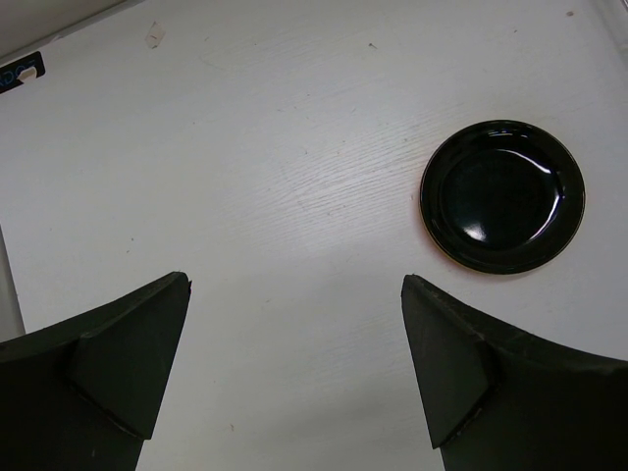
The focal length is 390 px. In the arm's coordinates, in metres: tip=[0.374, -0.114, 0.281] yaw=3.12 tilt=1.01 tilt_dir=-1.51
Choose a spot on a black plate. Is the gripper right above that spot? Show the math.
Black plate: at (502, 185)
Going straight down, the gripper lands at: (333, 284)
Gap right in the image: about 0.170 m
Gap up in the image: about 0.098 m
Image right, in the arm's axes = (cos(yaw), sin(yaw)) = (cos(3.12), sin(3.12)) = (-1.000, 0.022)
Image up, in the arm's axes = (-sin(yaw), cos(yaw)) = (-0.022, -1.000)
Move = gap right * image right + gap up * image up = 0.170 * (-1.000, 0.022) + 0.098 * (-0.022, -1.000) = (-0.172, -0.094) m
Target = tip + move = (0.374, -0.114) + (-0.172, -0.094) = (0.202, -0.208) m
Length of the move = sqrt((-0.172)^2 + (-0.094)^2) = 0.196 m
Lined up (within 0.02 m)? 0.196 >= 0.02, so no
